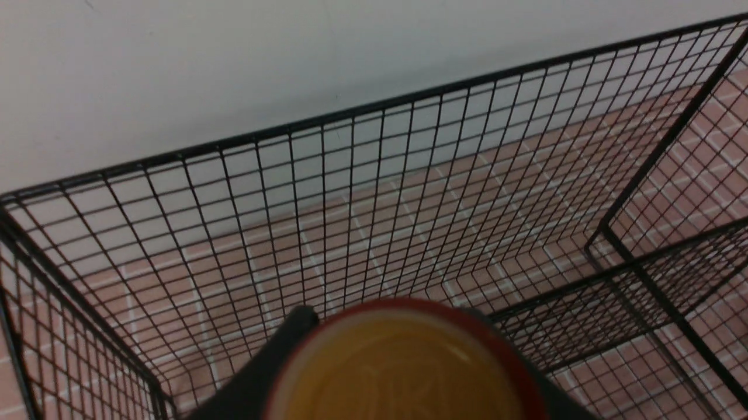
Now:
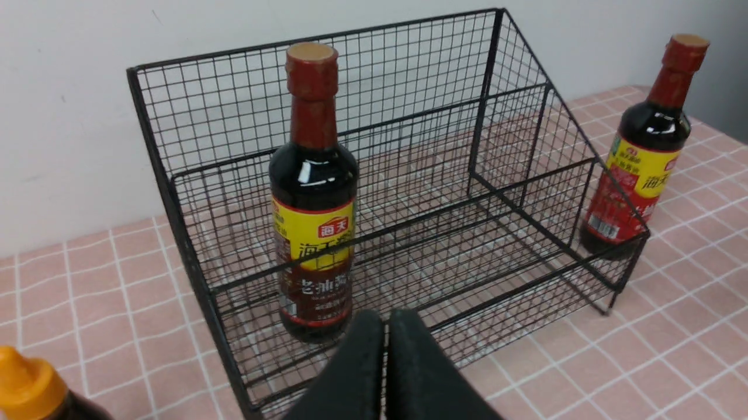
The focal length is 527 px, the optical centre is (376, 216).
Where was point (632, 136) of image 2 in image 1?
out of view
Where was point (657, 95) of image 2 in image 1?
out of view
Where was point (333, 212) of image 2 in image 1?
out of view
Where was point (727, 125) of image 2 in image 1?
out of view
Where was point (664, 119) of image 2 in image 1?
out of view
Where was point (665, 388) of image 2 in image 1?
out of view
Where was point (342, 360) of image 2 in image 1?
on the gripper
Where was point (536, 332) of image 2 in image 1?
out of view
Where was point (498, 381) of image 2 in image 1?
out of view
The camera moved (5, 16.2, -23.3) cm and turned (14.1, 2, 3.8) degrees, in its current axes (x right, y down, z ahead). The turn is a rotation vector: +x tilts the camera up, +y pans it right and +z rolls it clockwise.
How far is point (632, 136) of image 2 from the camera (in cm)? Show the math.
Match in image 1: out of view, so can't triangulate
Estimated depth ≈ 49.6 cm
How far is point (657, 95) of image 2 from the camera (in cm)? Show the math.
Match in image 1: out of view, so can't triangulate
Estimated depth ≈ 48.5 cm
